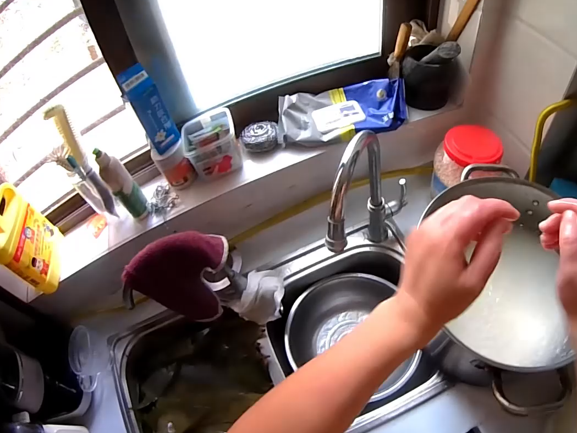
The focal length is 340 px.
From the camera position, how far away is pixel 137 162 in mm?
673

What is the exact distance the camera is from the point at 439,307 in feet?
0.762

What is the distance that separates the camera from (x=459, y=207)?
0.234 metres

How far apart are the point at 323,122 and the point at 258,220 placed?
229 millimetres

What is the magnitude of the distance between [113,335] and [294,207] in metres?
0.515

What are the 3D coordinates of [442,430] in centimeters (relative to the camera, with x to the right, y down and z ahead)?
(24.0, 37.1, 45.2)

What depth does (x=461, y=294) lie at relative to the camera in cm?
22.2

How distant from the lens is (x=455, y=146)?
0.551m

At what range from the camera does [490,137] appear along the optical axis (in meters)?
0.539

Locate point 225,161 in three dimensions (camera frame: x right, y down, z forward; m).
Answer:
(-0.120, -0.101, 0.622)

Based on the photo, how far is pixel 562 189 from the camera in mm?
516

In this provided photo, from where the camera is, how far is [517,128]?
1.841 ft

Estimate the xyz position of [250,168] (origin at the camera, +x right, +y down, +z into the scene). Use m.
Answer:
(-0.075, -0.091, 0.656)

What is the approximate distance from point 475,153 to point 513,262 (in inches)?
8.19

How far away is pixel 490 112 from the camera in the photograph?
586 millimetres
